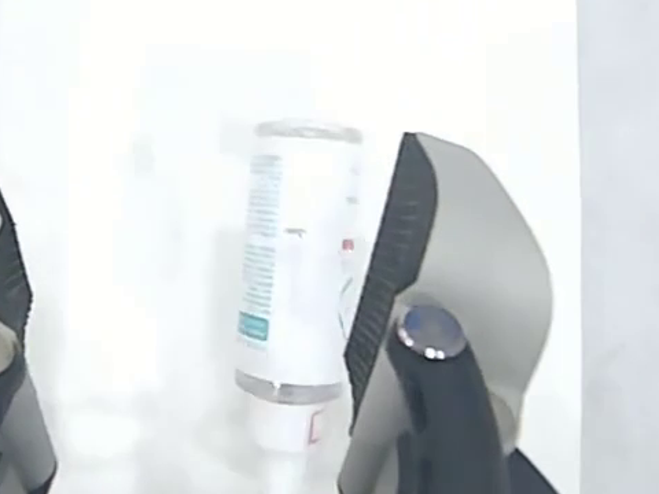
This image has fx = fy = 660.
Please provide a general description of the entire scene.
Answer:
A mostly transparent container with a white label lies on a bright white surface between two gripper fingers. The fingers are grey and black, with ridged dark pads on their inner faces. The image is strongly lit, so much of the background appears washed out.
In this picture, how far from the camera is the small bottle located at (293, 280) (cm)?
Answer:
21.9 cm
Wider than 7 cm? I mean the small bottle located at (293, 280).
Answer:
nope
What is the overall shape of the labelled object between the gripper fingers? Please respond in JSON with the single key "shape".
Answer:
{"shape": "cylindrical"}
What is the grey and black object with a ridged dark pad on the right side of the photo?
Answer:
It is one of the fingers of the gripper.
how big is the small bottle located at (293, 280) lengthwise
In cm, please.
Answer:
11.6 cm
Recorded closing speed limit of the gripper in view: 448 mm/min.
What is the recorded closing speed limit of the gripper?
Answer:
The recorded closing speed limit of the gripper is 448 mm/min.
